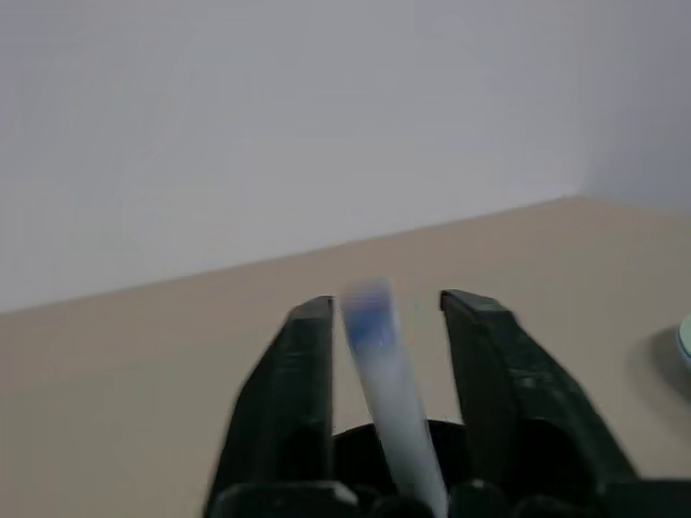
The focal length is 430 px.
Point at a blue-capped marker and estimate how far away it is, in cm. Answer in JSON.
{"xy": [379, 356], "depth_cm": 11.0}
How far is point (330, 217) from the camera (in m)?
0.660
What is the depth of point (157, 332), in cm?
42.8
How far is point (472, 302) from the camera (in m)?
0.098
